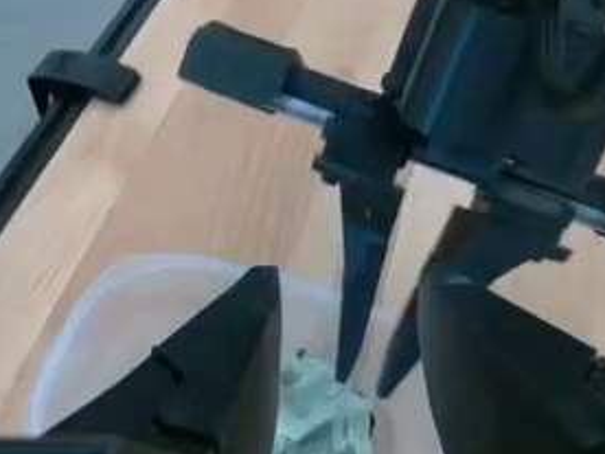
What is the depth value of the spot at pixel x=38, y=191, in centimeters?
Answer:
approximately 35 centimeters
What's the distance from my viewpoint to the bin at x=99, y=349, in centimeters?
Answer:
approximately 30 centimeters
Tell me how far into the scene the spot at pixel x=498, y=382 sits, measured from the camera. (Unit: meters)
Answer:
approximately 0.08 meters
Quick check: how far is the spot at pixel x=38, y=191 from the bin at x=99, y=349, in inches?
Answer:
approximately 4 inches
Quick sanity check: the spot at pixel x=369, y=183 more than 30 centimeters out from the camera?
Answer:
nope
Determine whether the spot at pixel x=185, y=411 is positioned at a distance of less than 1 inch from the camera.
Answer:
nope
